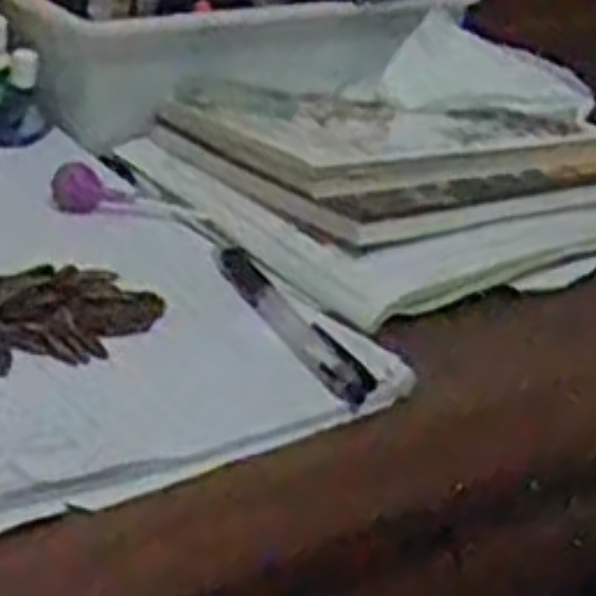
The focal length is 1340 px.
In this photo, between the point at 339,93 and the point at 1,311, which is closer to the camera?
the point at 1,311

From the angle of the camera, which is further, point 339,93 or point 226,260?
point 339,93

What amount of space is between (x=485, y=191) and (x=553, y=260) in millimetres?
49

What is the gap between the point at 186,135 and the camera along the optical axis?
70.3cm

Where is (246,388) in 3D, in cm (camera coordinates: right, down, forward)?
(-2.0, 3.5, 52.1)

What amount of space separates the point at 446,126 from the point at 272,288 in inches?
6.74

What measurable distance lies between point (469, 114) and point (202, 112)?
0.470 feet

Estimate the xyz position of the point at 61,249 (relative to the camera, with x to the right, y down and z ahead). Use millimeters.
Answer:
(-106, -22, 597)

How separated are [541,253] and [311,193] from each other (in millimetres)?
116

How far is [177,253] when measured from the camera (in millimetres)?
607

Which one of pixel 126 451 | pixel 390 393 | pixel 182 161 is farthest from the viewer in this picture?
pixel 182 161

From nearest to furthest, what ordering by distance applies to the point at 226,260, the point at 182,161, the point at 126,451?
1. the point at 126,451
2. the point at 226,260
3. the point at 182,161

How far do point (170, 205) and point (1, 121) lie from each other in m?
0.135

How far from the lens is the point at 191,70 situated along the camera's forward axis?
0.709 meters

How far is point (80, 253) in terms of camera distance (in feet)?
1.962

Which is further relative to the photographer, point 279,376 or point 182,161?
point 182,161

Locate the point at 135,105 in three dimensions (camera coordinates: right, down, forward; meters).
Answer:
(-0.087, -0.103, 0.715)

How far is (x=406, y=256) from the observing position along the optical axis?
622 millimetres

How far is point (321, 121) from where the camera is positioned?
2.301 feet

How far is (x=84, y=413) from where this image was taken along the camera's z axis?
19.23 inches

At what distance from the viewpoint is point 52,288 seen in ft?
1.824

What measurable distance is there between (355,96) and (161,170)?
122 millimetres

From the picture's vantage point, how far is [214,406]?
19.95 inches
